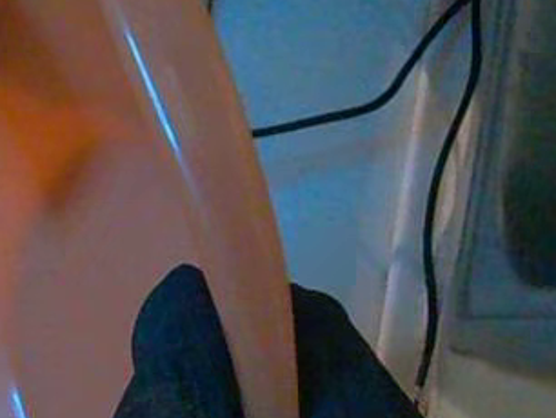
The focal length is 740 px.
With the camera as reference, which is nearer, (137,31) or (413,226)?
(137,31)

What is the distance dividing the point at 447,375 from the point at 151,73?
40.2cm

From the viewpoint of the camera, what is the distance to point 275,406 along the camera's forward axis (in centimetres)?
6.5

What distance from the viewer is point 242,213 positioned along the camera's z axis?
6.6 centimetres

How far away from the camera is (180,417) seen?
6.2 centimetres

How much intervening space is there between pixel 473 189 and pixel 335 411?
409 mm

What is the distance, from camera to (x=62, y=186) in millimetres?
174

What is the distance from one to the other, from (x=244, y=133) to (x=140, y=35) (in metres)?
0.013

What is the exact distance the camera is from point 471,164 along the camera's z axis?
0.486 metres

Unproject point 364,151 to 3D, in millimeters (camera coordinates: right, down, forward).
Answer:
(60, -39, 538)

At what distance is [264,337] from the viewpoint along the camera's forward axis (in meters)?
0.066

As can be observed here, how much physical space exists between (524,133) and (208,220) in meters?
0.405

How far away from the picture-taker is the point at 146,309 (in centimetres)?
8.0

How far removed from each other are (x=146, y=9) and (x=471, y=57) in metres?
0.472

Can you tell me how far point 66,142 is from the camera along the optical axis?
0.169 meters

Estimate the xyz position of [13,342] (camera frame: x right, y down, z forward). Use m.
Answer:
(-0.075, 0.038, 0.201)

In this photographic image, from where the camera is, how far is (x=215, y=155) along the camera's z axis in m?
0.066

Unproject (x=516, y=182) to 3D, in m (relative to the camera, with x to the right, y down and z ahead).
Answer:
(0.133, -0.014, 0.436)
